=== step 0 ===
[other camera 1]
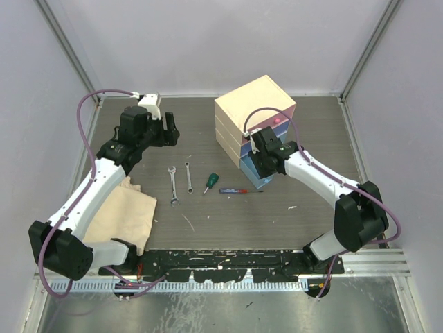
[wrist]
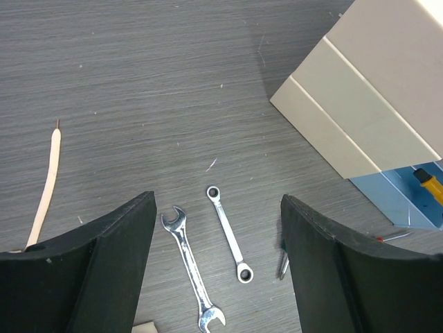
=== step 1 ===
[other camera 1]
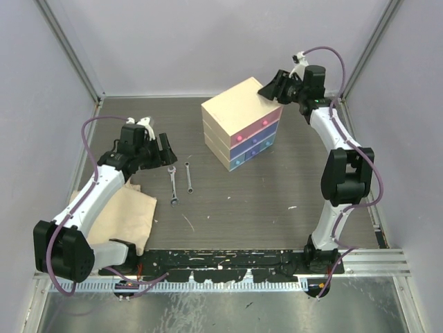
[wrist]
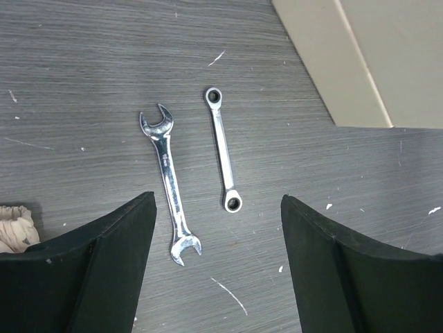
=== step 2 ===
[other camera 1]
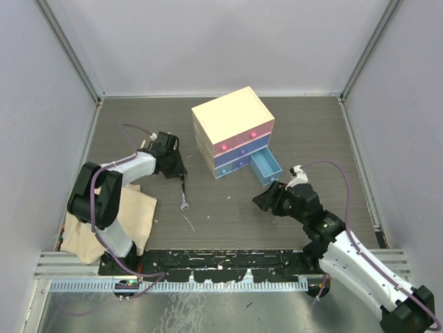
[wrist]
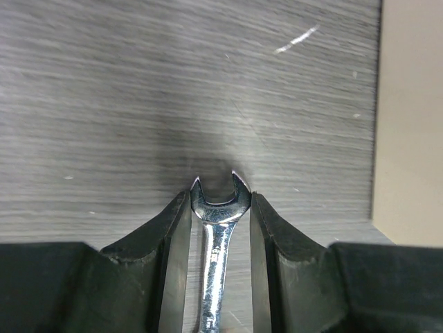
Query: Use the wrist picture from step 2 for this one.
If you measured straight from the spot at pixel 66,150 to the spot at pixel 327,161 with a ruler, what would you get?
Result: Approx. 144 millimetres.
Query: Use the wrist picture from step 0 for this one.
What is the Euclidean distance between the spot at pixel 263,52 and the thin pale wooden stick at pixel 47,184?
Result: Approx. 367 millimetres.
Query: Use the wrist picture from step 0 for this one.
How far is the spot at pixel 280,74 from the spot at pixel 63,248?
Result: Approx. 420 millimetres.
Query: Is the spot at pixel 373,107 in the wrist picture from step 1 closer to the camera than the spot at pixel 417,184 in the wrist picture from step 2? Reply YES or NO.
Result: NO.
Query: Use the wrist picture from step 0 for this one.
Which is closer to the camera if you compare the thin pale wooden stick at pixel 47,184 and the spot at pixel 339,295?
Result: The spot at pixel 339,295.
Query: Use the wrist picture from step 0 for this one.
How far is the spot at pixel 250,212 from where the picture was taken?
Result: Approx. 386 millimetres.
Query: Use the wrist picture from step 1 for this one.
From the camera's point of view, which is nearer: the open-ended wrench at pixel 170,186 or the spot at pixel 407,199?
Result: The open-ended wrench at pixel 170,186.
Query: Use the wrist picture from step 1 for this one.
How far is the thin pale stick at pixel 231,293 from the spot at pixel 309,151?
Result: Approx. 202 millimetres.
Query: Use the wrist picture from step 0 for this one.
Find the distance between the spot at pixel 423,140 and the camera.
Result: Approx. 263 millimetres.
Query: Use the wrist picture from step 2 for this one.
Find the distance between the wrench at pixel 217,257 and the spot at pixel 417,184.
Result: Approx. 122 millimetres.
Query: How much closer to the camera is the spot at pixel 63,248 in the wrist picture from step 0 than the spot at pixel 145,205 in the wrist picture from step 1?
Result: 54 millimetres.
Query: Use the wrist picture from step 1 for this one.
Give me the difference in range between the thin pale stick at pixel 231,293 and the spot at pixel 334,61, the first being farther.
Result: Approx. 53 millimetres.
